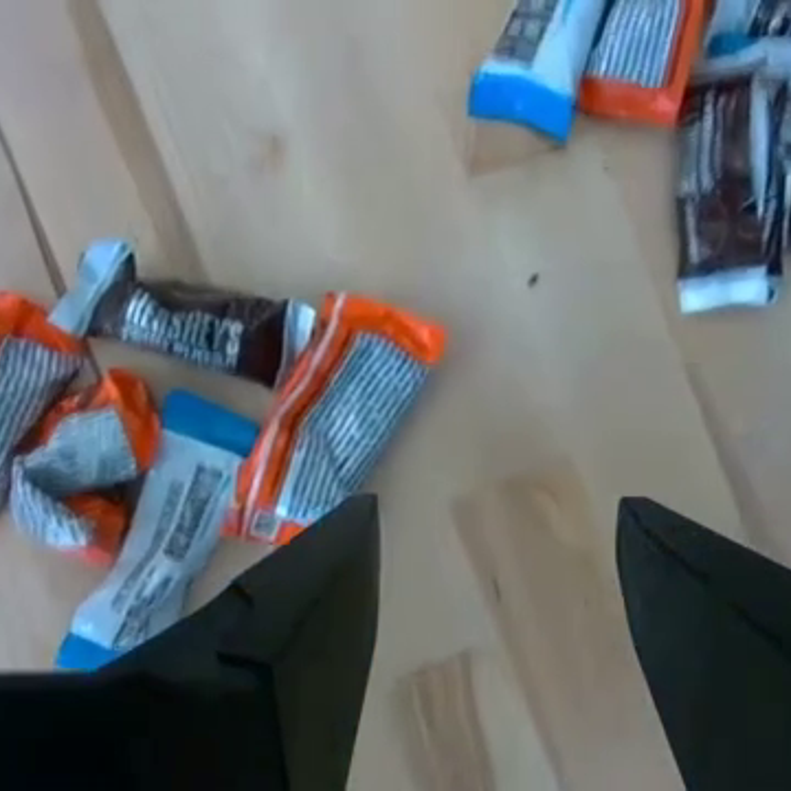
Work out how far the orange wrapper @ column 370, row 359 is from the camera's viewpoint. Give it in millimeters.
211 millimeters
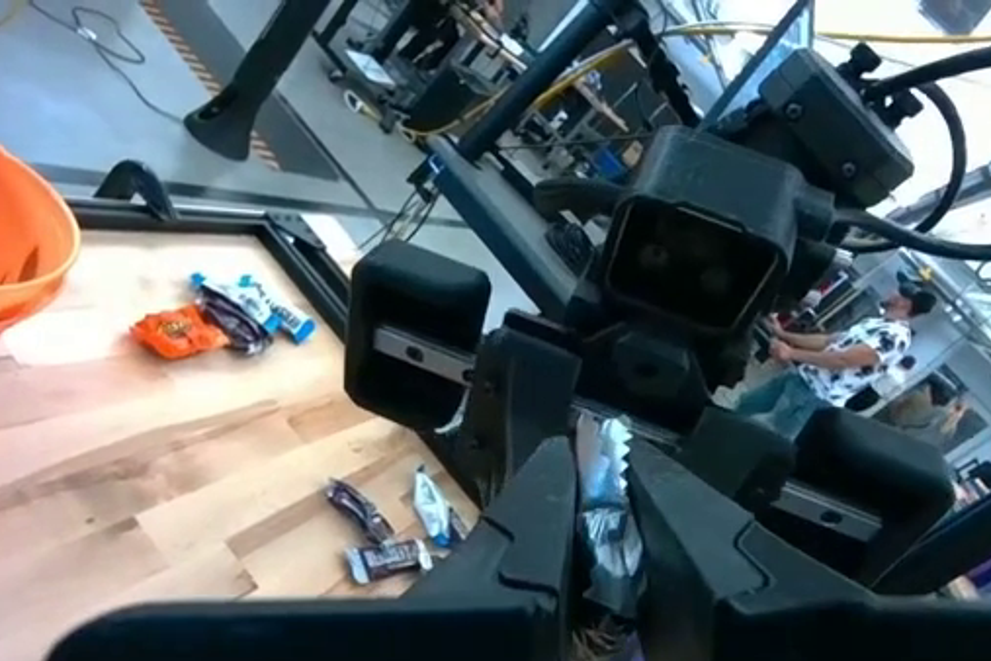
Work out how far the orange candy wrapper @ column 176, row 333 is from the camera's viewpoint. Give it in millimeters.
538 millimeters
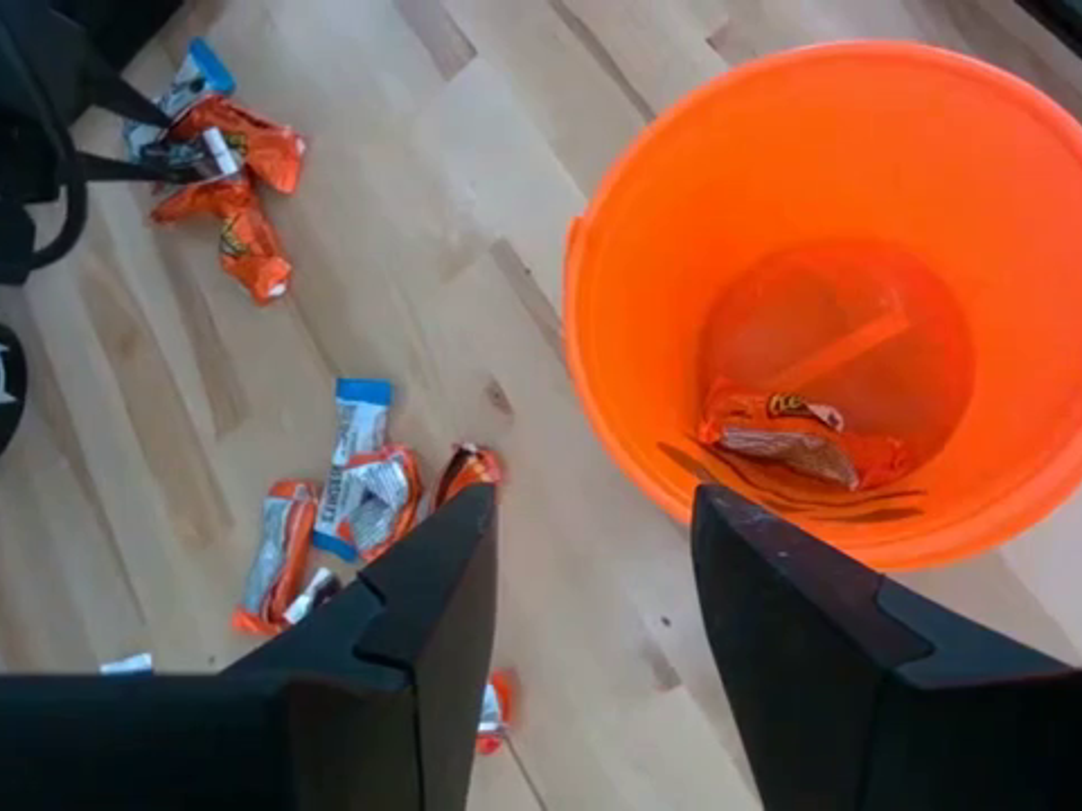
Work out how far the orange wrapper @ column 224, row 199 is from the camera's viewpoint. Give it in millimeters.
425 millimeters
